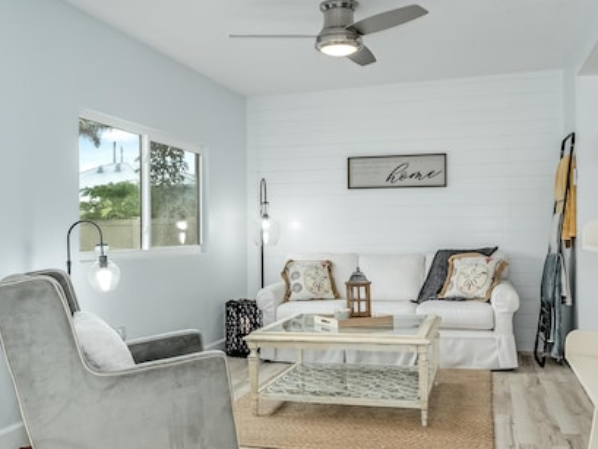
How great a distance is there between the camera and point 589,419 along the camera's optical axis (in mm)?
3720

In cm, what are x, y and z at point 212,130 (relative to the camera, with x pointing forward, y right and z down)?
(586, -78, -85)

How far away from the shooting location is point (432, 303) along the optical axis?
531 cm

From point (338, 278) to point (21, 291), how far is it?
3.99 m

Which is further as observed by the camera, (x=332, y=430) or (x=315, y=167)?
(x=315, y=167)

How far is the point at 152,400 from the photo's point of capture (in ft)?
8.20

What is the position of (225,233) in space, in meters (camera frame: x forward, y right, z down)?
(6.12, -0.70, 0.08)

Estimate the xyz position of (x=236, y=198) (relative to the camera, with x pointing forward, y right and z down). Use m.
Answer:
(6.36, -0.62, -0.26)

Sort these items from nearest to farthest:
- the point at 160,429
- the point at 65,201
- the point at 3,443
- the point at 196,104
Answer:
the point at 160,429 → the point at 3,443 → the point at 65,201 → the point at 196,104

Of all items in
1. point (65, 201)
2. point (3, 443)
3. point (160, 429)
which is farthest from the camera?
point (65, 201)

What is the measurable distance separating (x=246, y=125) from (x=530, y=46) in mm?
2877

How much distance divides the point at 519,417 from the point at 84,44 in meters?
3.47

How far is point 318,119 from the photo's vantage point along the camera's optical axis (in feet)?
21.3

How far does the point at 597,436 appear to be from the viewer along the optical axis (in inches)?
89.6

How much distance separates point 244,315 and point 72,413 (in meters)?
3.27

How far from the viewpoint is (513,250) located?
5890mm

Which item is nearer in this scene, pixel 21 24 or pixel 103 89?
pixel 21 24

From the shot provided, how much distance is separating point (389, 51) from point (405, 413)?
2774 millimetres

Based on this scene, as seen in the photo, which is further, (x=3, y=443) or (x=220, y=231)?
(x=220, y=231)

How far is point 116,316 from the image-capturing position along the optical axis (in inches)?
168

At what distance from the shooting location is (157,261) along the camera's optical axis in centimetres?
483

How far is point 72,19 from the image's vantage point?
3914mm

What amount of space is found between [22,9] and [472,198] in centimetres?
412
